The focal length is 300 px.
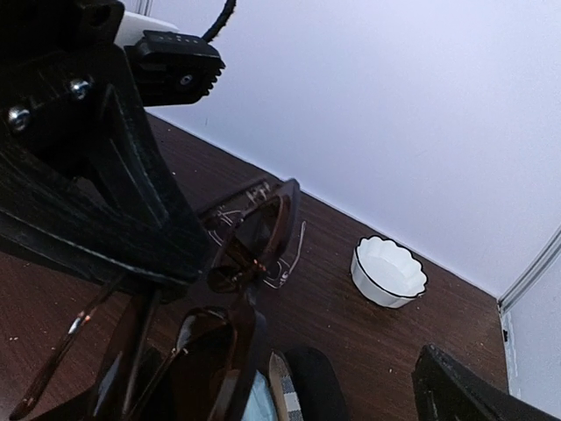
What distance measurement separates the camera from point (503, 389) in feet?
1.109

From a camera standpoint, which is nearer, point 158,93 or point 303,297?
point 158,93

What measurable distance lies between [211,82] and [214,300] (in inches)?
11.15

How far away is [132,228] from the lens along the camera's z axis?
0.069m

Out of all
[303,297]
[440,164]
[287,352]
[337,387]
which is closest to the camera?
[337,387]

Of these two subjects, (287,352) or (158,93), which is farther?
(287,352)

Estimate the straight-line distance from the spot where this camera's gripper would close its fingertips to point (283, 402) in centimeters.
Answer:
15.8

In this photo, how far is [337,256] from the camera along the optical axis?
510 mm

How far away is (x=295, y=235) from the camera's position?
521 millimetres

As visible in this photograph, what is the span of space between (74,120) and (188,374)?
0.290 feet

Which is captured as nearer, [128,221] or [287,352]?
[128,221]

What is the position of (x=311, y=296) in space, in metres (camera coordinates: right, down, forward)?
(0.039, 0.128, 0.416)

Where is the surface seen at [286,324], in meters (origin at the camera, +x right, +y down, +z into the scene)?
(0.002, 0.150, 0.362)

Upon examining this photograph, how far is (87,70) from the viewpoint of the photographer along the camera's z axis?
0.069m

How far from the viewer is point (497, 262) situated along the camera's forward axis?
0.550 metres

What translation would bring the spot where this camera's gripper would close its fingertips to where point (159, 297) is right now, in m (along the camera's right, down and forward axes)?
(-0.038, -0.028, -0.013)

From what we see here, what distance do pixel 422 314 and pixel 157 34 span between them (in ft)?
1.694

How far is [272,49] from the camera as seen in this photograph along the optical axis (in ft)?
1.939

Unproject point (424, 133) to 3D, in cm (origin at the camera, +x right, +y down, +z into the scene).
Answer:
(27.7, -14.7, 53.1)

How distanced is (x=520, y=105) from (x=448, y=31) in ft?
0.653

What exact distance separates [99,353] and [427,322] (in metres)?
0.474

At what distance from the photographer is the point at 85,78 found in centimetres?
6.8

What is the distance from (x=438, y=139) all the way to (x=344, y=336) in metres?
0.408

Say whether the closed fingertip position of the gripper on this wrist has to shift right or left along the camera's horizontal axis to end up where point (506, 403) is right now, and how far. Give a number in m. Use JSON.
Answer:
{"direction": "right", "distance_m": 0.053}

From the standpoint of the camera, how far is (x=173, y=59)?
0.121 meters

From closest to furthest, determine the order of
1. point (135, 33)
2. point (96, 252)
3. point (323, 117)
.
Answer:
point (96, 252) < point (135, 33) < point (323, 117)

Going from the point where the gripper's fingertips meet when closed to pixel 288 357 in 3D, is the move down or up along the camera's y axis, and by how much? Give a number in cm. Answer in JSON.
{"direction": "down", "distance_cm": 10.6}
